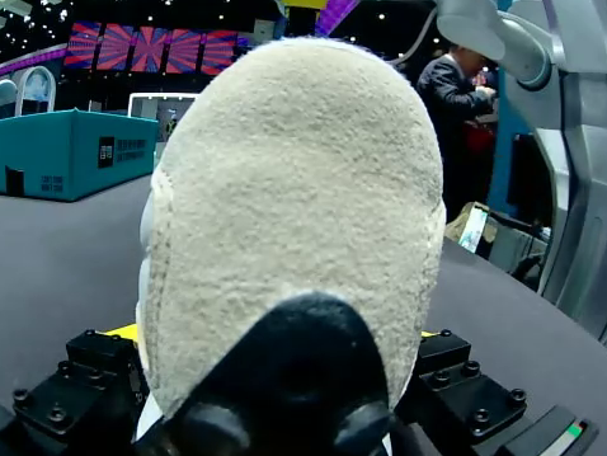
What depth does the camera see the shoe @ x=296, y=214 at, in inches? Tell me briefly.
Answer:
Seen from the camera, the shoe @ x=296, y=214 lies at a depth of 1.7 in.
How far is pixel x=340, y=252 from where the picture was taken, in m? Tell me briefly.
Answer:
Pixel x=340, y=252 sits 0.044 m from the camera.
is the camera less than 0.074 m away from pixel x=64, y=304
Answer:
no
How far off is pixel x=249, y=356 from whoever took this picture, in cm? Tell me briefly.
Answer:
Seen from the camera, pixel x=249, y=356 lies at a depth of 3.9 cm.
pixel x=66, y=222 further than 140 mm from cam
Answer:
yes
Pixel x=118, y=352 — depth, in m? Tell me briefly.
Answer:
Measured from the camera, pixel x=118, y=352 is 0.056 m away.
